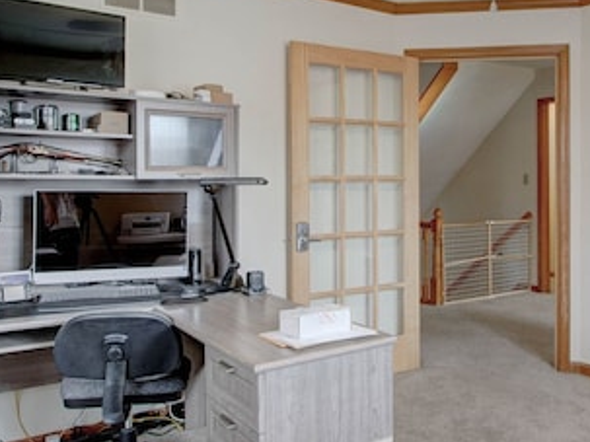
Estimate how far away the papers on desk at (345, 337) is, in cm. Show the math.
Edges: (263, 339), (377, 332)
True span ≈ 37.4 cm
Apparent span = √((377 - 263)² + (339 - 332)²) = 114 px
Focal length ≈ 590 px
Depth = focal length · true span / apparent span = 590 · 37.4 / 114 = 193.6 cm
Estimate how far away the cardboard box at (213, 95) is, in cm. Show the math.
Edges: (192, 89), (233, 97)
True span ≈ 22.1 cm
Apparent span = √((233 - 192)² + (97 - 89)²) = 42 px
Depth = focal length · true span / apparent span = 590 · 22.1 / 42 = 310.5 cm
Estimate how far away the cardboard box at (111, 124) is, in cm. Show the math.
Edges: (88, 122), (130, 122)
True span ≈ 19.9 cm
Apparent span = 130 - 88 = 42 px
Depth = focal length · true span / apparent span = 590 · 19.9 / 42 = 279.5 cm
